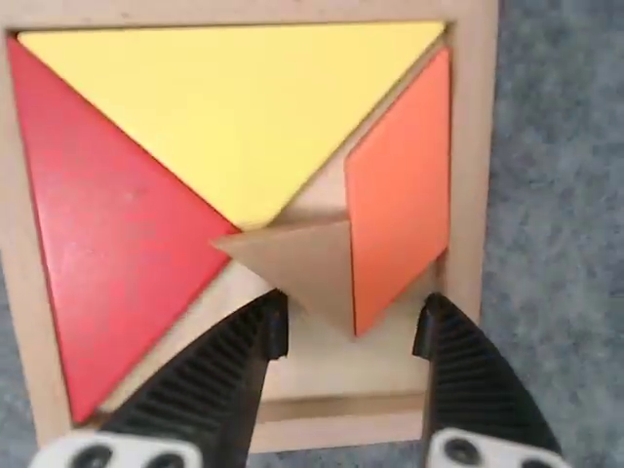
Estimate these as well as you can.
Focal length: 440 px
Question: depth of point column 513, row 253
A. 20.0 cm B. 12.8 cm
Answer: B

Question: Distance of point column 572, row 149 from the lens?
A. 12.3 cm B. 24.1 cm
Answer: A

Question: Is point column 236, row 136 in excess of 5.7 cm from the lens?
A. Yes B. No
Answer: A

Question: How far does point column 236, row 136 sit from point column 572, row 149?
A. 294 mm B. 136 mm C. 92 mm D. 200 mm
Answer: C

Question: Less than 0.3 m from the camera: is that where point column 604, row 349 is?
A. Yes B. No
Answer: A

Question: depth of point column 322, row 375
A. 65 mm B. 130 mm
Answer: B

